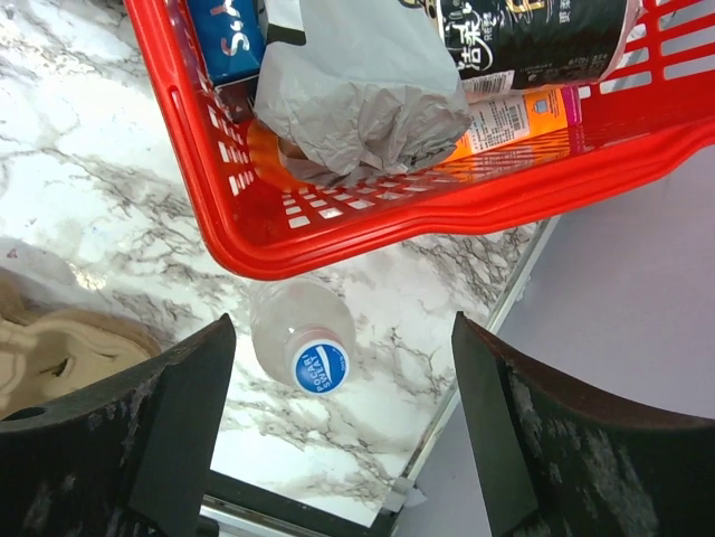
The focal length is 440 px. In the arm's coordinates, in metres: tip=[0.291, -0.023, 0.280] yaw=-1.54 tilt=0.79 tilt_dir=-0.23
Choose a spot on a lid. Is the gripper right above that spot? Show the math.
Lid: pixel (316, 352)
Going straight down, the gripper lands at: (296, 277)
Offset right in the image ≈ 0.000 m
Offset up in the image ≈ -0.026 m
Image right, in the arm's axes = (cos(yaw), sin(yaw)) = (cos(-1.54), sin(-1.54)) = (0.031, -1.000)
Image up, in the arm's axes = (-sin(yaw), cos(yaw)) = (1.000, 0.031)
Move = offset right × image right + offset up × image up = 0.000 × (0.031, -1.000) + (-0.026) × (1.000, 0.031) = (-0.026, -0.001) m
Goal = tip + move = (0.291, -0.023) + (-0.026, -0.001) = (0.265, -0.024) m
Length of the move = √((-0.026)² + (-0.001)²) = 0.026 m
Lined up (within 0.02 m)? 0.026 ≥ 0.02, so no
